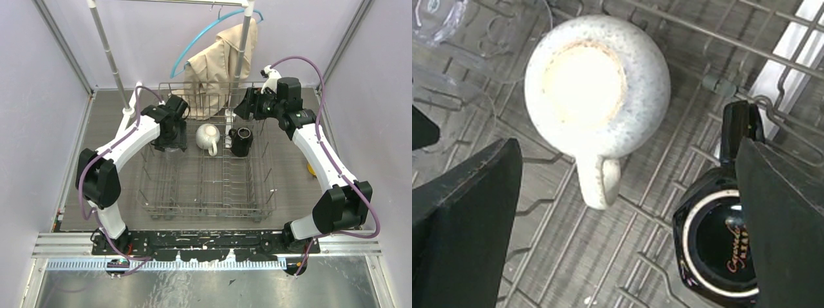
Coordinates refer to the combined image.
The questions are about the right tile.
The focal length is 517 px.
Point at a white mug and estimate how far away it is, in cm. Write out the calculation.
Pixel: (596, 85)
Edge pixels: (558, 150), (634, 24)
Size in the image = sqrt((634 - 558)**2 + (150 - 24)**2) = 147 px
Physical size ~ 9.3 cm
Depth = focal length * physical size / size in the image = 517 * 9.3 / 147 = 32.7 cm
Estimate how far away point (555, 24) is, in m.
0.47
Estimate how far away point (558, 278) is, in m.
0.43
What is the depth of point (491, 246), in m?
0.12
